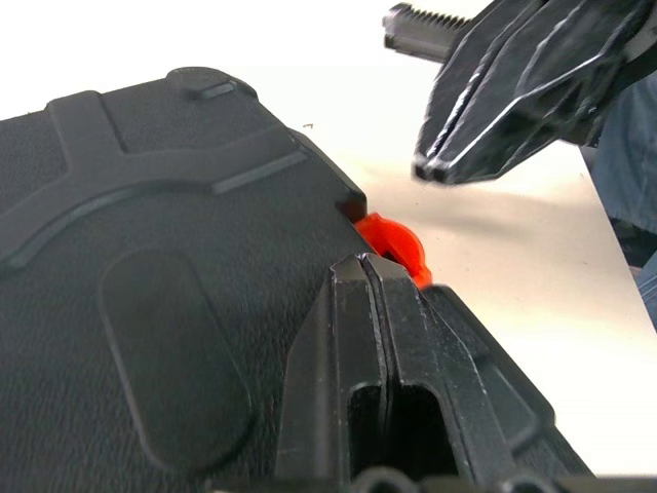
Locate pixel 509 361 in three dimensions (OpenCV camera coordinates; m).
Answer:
(0.039, 0.023, 0.086)

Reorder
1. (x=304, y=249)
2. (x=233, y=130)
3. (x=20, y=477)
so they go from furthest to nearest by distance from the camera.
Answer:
1. (x=233, y=130)
2. (x=304, y=249)
3. (x=20, y=477)

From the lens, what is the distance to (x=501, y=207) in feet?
0.610

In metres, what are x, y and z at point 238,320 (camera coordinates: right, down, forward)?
(-0.020, 0.016, 0.091)

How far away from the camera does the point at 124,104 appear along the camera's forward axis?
15.6cm

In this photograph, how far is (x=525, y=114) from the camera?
0.083m

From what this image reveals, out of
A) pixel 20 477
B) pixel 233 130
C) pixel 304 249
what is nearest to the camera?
pixel 20 477

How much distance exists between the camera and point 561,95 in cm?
8.5

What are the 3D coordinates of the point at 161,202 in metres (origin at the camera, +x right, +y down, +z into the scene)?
(-0.048, -0.014, 0.117)

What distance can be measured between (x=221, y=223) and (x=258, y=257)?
0.055 feet

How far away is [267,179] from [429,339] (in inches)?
3.03

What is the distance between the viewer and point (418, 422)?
0.195 ft

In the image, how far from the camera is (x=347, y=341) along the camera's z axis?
6.4cm

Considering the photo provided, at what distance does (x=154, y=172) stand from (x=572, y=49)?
11.3 centimetres

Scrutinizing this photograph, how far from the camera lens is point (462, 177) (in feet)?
0.268

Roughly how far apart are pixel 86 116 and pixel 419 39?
124mm

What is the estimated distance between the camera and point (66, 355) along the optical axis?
0.091m

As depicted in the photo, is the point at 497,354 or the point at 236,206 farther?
the point at 236,206

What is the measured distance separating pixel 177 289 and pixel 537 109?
9.0cm

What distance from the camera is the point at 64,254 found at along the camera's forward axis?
0.359ft

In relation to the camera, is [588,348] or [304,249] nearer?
[304,249]

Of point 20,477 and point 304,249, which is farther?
point 304,249

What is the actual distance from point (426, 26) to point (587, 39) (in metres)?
0.062
